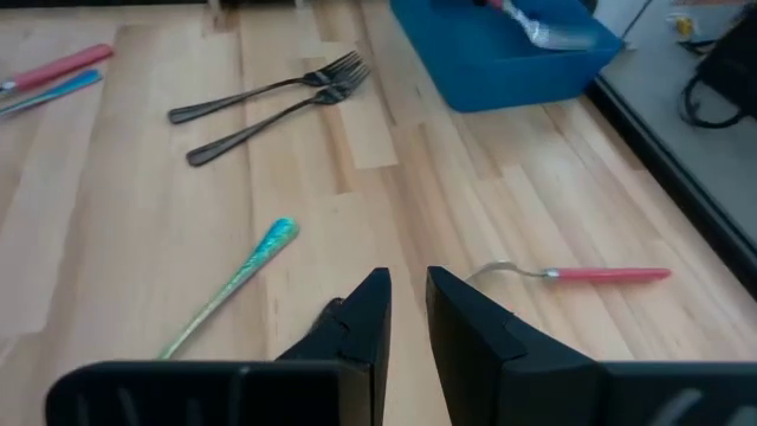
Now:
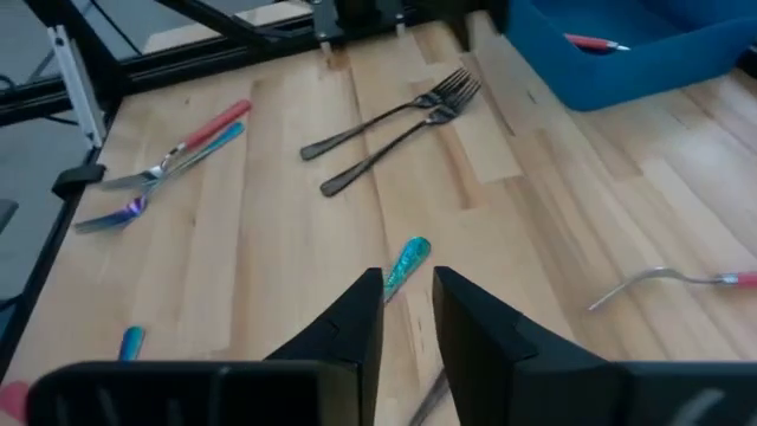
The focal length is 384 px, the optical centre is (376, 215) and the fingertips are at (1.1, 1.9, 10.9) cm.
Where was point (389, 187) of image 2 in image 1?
[264, 163]
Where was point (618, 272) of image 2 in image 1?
[469, 264]
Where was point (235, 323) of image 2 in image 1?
[57, 303]
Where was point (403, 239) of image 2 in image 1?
[271, 219]
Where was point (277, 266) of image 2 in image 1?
[121, 240]
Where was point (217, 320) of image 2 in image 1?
[32, 299]
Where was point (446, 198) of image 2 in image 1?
[321, 180]
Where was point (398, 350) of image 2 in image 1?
[249, 334]
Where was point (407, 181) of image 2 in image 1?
[284, 159]
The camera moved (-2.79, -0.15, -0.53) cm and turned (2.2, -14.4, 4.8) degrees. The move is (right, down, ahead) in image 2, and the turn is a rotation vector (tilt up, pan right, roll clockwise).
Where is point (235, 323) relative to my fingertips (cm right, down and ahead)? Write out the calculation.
Match in image 1: (57, 303)
Lens distortion: small, but the shift is too small to rely on once the turn is undone
Depth ≈ 30.6 cm
Right of the camera = (x - centre x) · depth / focal length = (235 - 376) · 30.6 / 384 = -11.2 cm
Down from the camera = (y - centre y) · depth / focal length = (323 - 215) · 30.6 / 384 = 8.6 cm
From the fingertips = (right, down, depth) - fingertips = (-11.2, 8.6, 30.6) - (1.1, 1.9, 10.9) = (-12.3, 6.7, 19.7) cm
Between the fingers? no
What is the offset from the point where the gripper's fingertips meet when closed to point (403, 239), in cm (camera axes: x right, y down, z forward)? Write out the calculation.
Match in image 1: (271, 219)
Lens distortion: small
Corrected for the turn = (271, 219) rotated by (-2.2, 14.4, -4.8) degrees = (371, 238)
Shift in x = 371 - 403 = -32 px
Pixels from centre = 371 - 376 = -5 px
Depth = (focal length · move right - pixels from centre · move ahead) / shift = (384 · (-2.79) - (-5) · (-0.53)) / (-32) = (-1071.36 - 2.65) / (-32) = -1074.01 / (-32) = 33.6 cm
Right of the camera = (x - centre x) · depth / focal length = (403 - 376) · 33.6 / 384 = 2.4 cm
Down from the camera = (y - centre y) · depth / focal length = (239 - 215) · 33.6 / 384 = 2.1 cm
From the fingertips = (right, down, depth) - fingertips = (2.4, 2.1, 33.6) - (1.1, 1.9, 10.9) = (1.3, 0.2, 22.7) cm
Between the fingers? no
